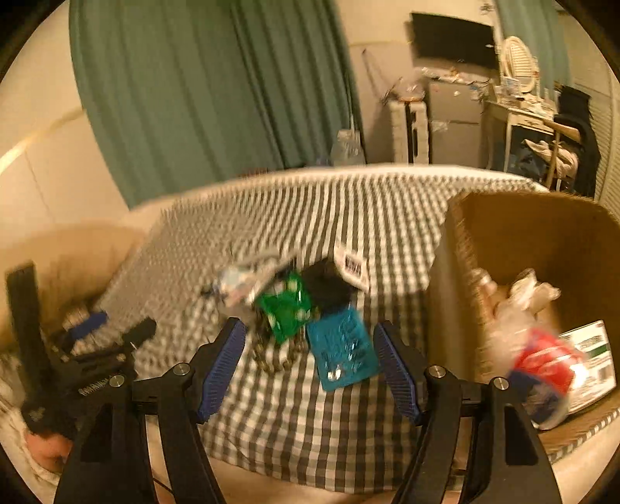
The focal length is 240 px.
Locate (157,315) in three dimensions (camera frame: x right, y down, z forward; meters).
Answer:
(-0.279, 0.100, 0.367)

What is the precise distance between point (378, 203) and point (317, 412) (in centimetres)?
37.1

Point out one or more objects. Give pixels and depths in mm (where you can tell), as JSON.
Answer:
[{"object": "brown cardboard box", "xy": [534, 233]}, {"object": "teal blister pack", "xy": [343, 355], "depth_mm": 258}, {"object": "bright green packet", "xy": [286, 310], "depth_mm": 288}]

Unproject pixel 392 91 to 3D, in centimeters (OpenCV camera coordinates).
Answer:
(60.8, -124.1, 136.3)

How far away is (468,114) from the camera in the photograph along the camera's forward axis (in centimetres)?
115.9

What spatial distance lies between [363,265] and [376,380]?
0.170m

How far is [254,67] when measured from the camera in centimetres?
157.0

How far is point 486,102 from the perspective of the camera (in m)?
1.175

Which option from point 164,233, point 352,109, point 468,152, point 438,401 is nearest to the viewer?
point 438,401

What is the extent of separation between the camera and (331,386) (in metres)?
0.235

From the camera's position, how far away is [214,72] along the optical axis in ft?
4.111

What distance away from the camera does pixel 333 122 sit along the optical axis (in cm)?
184.4

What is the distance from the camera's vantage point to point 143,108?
2.632 ft

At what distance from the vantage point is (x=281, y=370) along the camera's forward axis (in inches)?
10.31

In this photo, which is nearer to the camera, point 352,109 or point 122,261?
point 122,261

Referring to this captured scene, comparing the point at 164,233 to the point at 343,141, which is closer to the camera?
the point at 164,233

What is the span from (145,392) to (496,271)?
0.340 meters

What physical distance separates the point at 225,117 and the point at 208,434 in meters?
1.864
